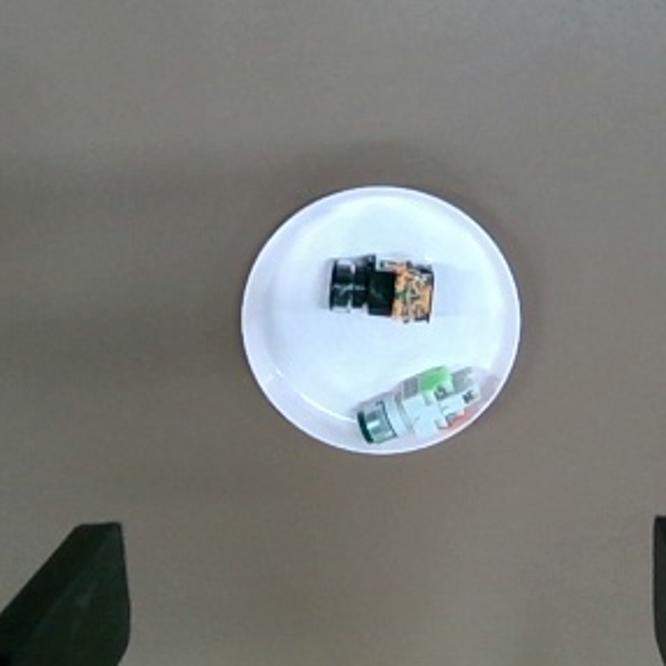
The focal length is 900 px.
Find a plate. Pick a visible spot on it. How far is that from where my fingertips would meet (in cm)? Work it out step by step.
Where the fingertips would meet: pixel (389, 537), depth ≈ 16.4 cm
Plate: pixel (321, 363), depth ≈ 61.4 cm
Ahead = object depth - fingertip depth = 61.4 - 16.4 = 45.0 cm
Right of the fingertips ≈ -7.6 cm
Down from the fingertips ≈ 4.5 cm
Straight-line distance = √(ahead² + right² + down²) = √(45.0² + (-7.6)² + 4.5²) = 45.9 cm
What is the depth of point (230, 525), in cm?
63.6
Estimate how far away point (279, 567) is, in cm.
64.3
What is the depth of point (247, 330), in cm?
59.5
